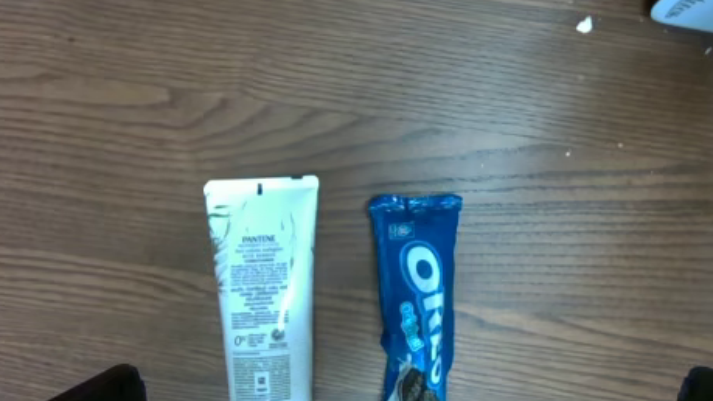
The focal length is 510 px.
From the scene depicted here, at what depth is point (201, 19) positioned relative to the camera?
35.9 cm

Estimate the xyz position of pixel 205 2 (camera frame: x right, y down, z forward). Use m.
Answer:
(-0.101, -0.135, 0.359)

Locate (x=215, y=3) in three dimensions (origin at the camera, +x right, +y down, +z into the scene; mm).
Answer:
(-95, -134, 359)

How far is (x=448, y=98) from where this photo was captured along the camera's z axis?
34.7cm

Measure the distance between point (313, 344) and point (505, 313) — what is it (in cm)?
13.8

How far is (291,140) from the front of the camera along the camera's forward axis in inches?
14.02

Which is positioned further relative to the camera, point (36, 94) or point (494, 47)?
point (36, 94)

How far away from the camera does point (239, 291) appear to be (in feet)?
1.09

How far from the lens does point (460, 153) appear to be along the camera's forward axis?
34.7 centimetres

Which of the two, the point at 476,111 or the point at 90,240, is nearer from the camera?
the point at 476,111

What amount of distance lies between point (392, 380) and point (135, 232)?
204mm

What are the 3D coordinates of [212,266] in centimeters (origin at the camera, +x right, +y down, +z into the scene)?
(-9.9, 4.6, 36.2)

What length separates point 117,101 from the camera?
0.36 meters

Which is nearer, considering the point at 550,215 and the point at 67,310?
the point at 550,215

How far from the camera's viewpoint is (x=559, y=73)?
1.119 feet

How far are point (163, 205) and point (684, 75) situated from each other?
375mm

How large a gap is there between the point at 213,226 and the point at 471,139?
0.607 feet

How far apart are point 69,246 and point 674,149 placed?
1.413ft

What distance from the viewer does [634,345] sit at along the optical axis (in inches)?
13.40

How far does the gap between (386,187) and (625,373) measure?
219 millimetres

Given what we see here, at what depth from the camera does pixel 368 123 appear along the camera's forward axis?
1.154ft
